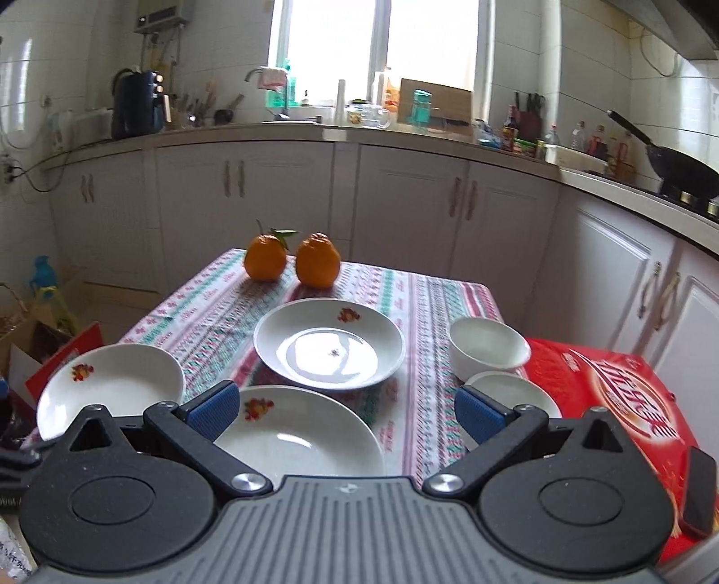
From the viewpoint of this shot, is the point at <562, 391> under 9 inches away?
no
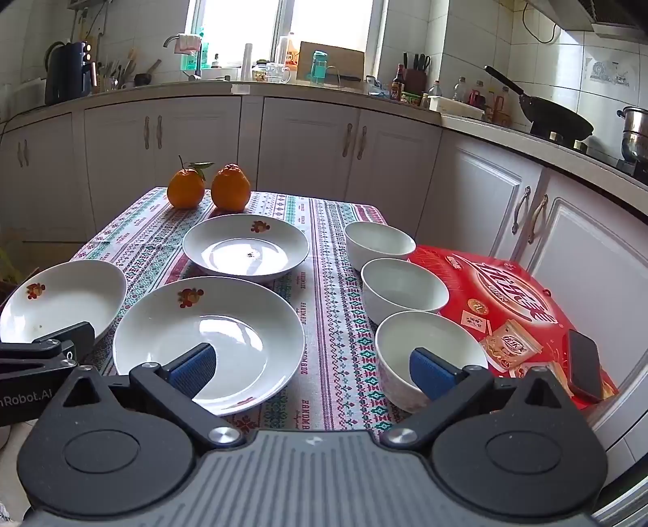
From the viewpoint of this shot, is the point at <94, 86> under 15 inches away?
no
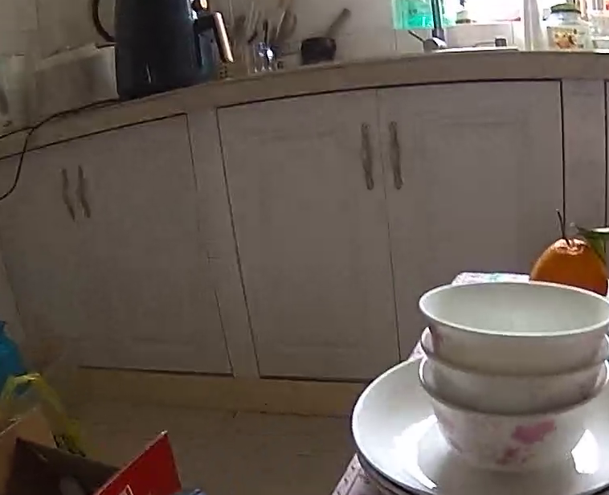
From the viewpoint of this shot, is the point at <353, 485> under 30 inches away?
yes
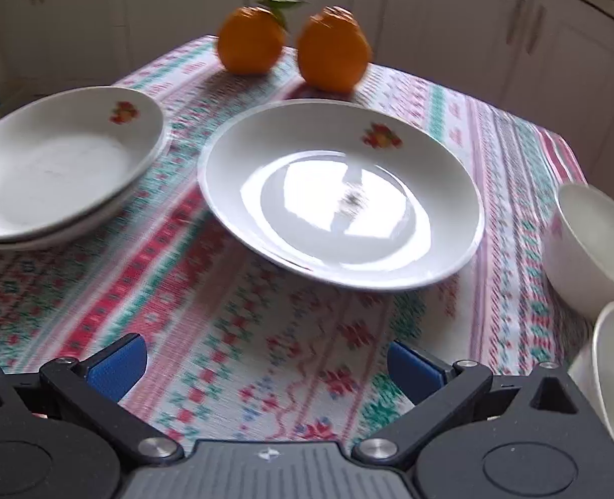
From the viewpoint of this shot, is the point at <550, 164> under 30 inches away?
yes
